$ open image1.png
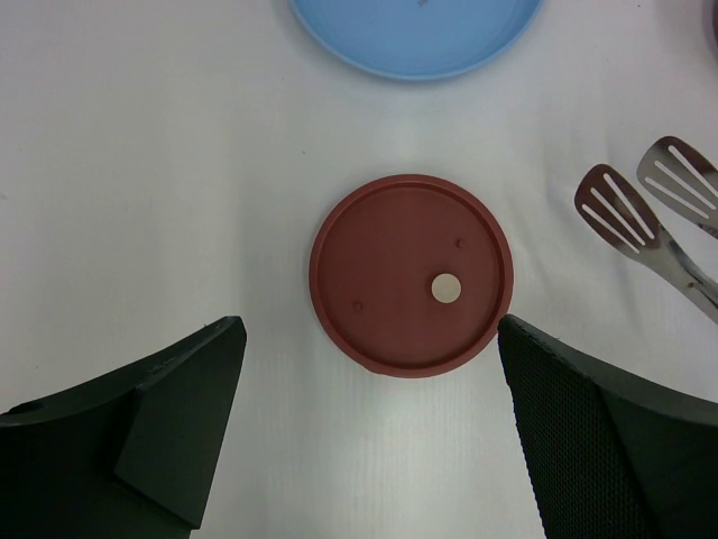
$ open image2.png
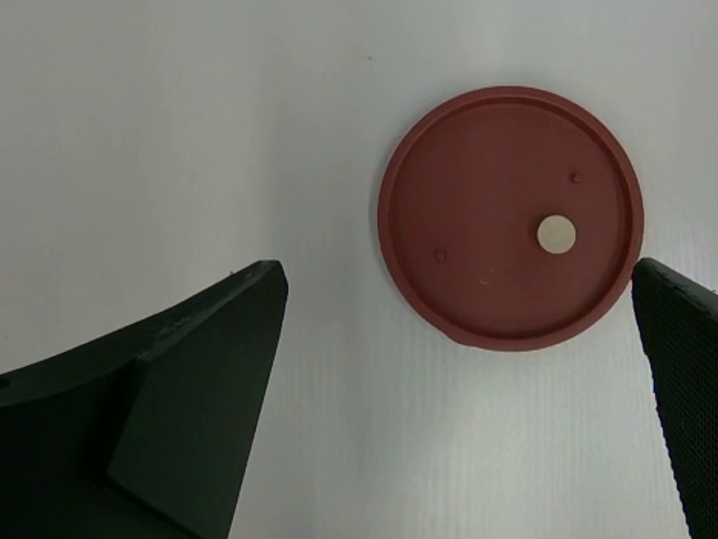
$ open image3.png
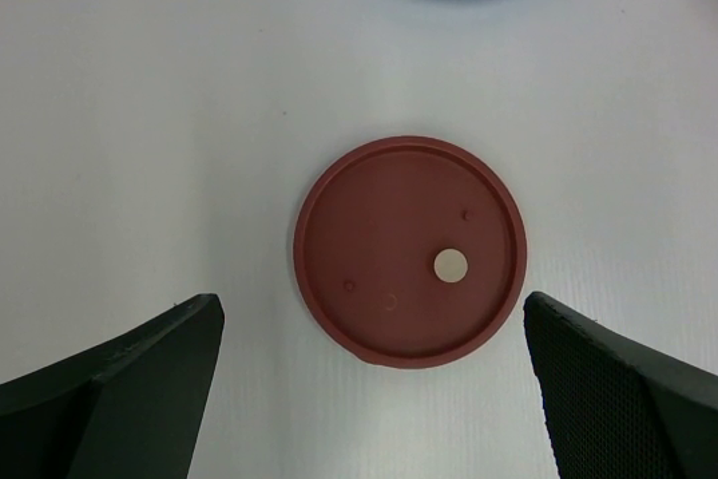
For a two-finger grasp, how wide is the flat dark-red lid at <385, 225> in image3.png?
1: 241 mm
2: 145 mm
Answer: 2: 145 mm
